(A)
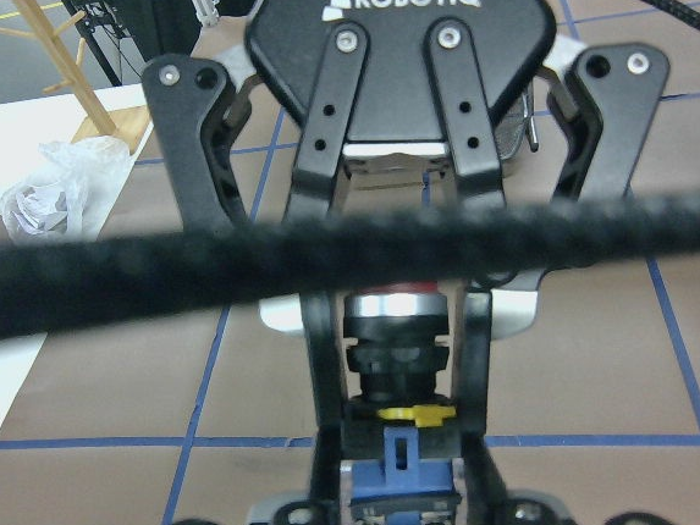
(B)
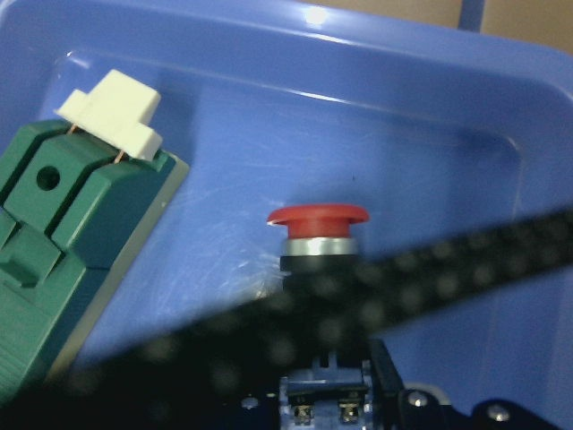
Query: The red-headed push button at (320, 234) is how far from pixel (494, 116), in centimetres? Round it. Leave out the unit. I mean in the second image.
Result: 9
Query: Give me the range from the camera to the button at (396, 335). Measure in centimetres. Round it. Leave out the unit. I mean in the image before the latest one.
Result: 14
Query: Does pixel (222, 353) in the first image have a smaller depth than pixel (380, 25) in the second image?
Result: nope
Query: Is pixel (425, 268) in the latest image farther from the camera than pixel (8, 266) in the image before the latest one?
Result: yep
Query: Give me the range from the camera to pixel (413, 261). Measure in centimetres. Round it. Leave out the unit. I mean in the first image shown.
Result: 12
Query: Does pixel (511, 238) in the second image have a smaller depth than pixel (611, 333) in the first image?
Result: yep
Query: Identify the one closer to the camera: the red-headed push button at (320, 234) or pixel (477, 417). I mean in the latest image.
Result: pixel (477, 417)
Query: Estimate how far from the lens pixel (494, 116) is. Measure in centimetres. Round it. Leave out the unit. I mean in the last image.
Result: 16
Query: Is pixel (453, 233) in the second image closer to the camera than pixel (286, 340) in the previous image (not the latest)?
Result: yep
